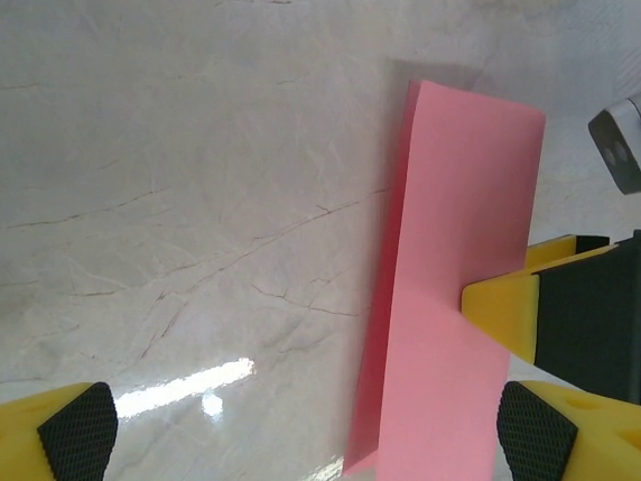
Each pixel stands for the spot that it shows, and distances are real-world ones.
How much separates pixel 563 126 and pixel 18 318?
1.203 feet

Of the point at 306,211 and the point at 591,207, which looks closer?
the point at 306,211

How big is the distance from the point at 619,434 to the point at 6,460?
0.299 ft

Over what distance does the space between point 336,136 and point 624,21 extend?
39.1 cm

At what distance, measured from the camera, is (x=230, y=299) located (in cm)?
15.5

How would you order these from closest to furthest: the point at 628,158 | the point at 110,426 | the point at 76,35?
the point at 110,426 < the point at 76,35 < the point at 628,158

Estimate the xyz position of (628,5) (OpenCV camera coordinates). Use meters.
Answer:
(0.284, -0.218, 0.414)

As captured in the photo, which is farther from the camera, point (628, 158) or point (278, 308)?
point (628, 158)

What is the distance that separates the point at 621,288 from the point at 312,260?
112 mm

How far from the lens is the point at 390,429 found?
0.689 ft

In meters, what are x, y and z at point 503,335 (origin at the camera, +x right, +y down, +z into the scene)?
(0.075, 0.039, 0.183)

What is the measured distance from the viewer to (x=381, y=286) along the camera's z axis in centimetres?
21.0

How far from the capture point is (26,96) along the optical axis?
10.7 centimetres

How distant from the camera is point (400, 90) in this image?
20.6 cm

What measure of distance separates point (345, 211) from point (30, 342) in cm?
12.3

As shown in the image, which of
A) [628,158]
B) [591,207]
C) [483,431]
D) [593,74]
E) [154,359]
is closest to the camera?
[154,359]

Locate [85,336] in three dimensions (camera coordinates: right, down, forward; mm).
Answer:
(-67, 28, 123)

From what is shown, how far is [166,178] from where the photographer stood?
0.440 ft

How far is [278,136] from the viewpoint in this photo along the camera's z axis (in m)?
0.161

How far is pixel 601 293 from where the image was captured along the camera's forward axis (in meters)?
0.161

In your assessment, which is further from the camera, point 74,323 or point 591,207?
point 591,207

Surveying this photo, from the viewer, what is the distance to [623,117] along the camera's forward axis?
0.198 m

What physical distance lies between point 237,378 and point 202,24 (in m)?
0.121
